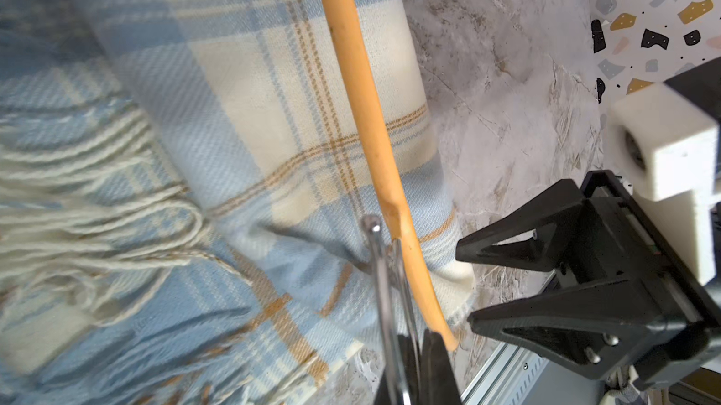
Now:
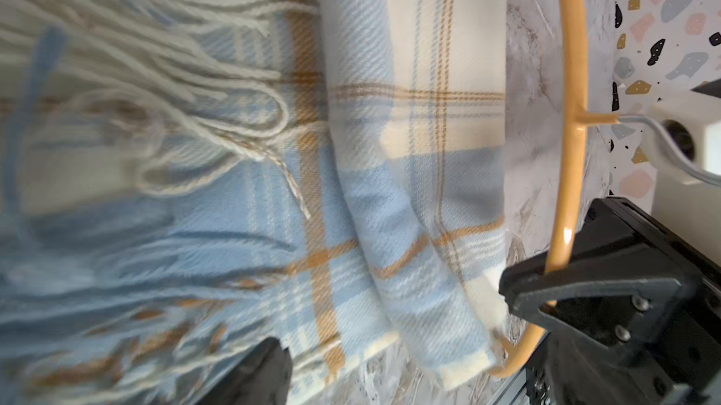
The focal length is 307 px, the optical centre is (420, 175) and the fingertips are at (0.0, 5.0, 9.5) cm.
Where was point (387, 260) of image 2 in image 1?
[320, 303]
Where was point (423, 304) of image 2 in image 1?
[368, 319]
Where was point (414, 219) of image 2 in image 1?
[333, 259]
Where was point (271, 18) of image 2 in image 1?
[153, 143]
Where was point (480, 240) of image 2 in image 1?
[424, 248]
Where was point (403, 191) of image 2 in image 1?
[309, 248]
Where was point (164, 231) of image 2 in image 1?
[131, 343]
